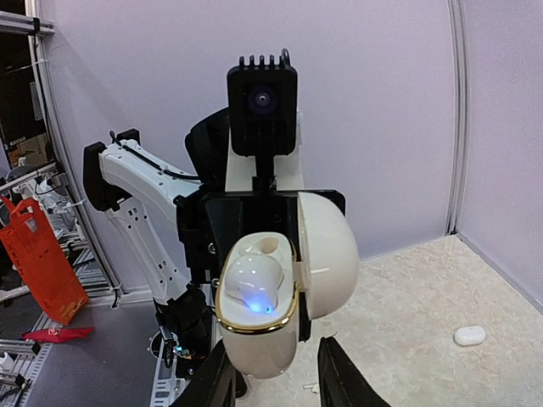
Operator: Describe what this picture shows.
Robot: A robot arm with a camera on it holds an open white case with a gold-coloured rim and a glowing blue light inside, above a pale tabletop with a small white object on it.
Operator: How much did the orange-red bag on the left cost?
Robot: Can't tell from the photo.
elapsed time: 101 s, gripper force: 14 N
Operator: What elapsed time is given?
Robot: 101 s
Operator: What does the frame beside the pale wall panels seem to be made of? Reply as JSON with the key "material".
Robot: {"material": "metal"}
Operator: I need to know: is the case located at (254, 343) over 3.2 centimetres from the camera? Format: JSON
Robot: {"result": true}
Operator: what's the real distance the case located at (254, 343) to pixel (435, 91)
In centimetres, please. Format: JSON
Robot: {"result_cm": 77.6}
